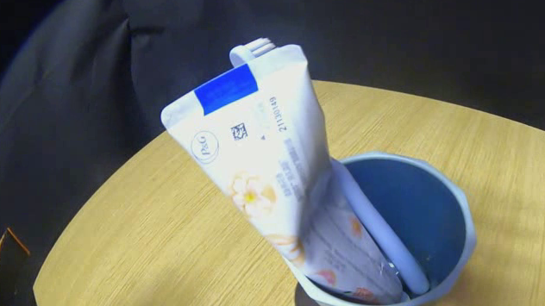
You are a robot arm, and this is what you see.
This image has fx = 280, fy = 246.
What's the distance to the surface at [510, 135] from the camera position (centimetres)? 24.2
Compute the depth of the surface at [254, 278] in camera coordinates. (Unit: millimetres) 211
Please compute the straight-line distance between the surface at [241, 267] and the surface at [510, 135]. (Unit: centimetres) 34.4
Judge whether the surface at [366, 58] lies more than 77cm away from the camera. No
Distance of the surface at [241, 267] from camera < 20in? Yes
